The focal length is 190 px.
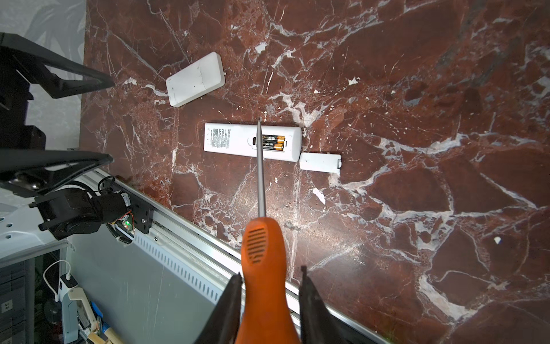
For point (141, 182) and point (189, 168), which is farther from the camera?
point (141, 182)

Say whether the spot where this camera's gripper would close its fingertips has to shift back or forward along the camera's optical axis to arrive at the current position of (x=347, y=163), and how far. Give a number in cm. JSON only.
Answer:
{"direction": "forward", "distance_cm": 18.5}

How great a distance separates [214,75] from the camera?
34.2cm

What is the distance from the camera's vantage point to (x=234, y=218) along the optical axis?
1.212 ft

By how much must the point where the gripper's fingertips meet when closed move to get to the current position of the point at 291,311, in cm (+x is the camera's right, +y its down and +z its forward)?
(4.2, 17.3, 24.1)

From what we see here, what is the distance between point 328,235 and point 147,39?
0.528m

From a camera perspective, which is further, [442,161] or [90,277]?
[90,277]

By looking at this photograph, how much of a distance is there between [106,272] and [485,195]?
0.846 meters

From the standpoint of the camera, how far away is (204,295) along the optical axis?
41.3 centimetres

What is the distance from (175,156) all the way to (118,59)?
0.929 feet

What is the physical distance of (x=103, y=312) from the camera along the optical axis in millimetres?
598

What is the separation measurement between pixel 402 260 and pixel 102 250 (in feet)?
2.443

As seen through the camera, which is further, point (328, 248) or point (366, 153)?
point (328, 248)

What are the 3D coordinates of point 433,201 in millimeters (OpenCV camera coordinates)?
(207, 33, 242)

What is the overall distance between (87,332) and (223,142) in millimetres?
700

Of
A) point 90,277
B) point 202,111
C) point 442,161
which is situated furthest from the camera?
point 90,277

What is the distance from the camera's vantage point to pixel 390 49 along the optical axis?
24.7cm

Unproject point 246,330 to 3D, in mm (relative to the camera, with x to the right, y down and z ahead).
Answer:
(-7, 47, 61)

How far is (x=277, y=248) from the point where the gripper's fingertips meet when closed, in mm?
17

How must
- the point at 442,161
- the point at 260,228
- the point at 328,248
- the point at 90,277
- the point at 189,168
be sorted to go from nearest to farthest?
the point at 260,228, the point at 442,161, the point at 328,248, the point at 189,168, the point at 90,277

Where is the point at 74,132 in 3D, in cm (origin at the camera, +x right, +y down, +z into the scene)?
(-61.3, -12.1, 61.2)

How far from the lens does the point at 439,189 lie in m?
0.239

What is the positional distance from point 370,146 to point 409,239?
0.125 meters

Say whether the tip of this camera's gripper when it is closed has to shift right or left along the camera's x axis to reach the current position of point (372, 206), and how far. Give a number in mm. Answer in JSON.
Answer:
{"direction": "right", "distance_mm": 147}

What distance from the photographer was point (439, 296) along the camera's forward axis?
9.74 inches

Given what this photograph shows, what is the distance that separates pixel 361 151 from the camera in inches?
10.67

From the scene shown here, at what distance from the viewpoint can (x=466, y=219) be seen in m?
0.230
